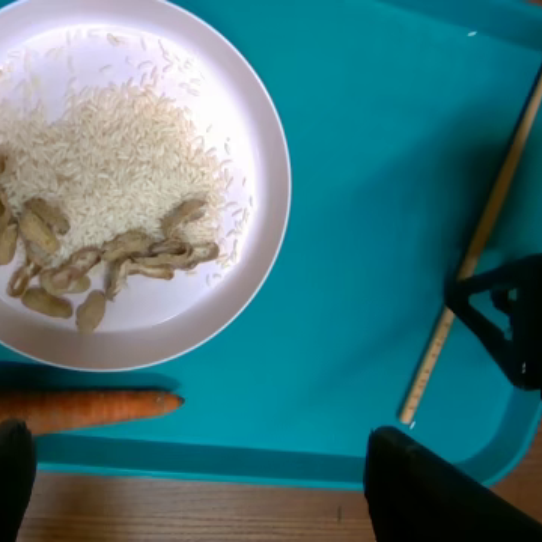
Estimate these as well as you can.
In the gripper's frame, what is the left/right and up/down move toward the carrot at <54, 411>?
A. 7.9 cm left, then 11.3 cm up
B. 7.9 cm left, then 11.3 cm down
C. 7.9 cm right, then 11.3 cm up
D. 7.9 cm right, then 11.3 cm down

B. 7.9 cm left, then 11.3 cm down

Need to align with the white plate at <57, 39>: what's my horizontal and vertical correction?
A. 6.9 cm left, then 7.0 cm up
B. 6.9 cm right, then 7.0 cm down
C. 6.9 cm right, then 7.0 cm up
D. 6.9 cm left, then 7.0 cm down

A. 6.9 cm left, then 7.0 cm up

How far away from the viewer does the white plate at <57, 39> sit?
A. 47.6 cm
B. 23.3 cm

B. 23.3 cm

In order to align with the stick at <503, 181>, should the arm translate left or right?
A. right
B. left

A. right

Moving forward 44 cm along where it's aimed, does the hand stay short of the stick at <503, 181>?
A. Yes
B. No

B. No

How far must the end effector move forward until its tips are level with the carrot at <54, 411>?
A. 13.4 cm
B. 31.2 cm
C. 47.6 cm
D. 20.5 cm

A. 13.4 cm

